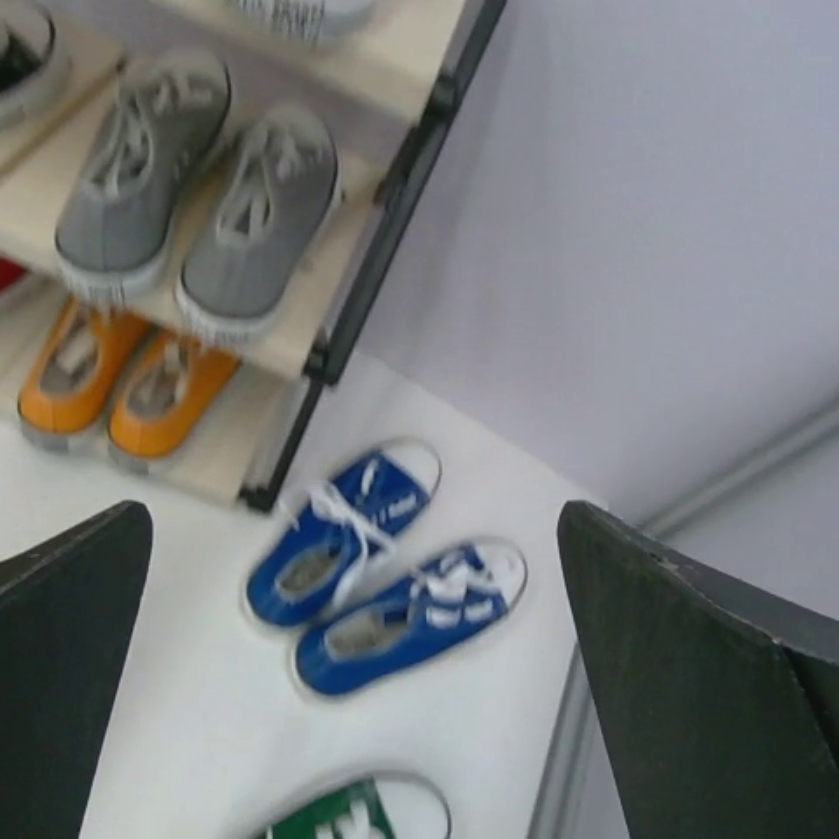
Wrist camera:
Could you tell me the width of the outer blue shoe at pixel x=341, y=533? Answer: ~86 millimeters.
Work out which of the outer blue shoe at pixel x=341, y=533 and the grey shoe at pixel x=163, y=135 is closer to the camera. Answer: The grey shoe.
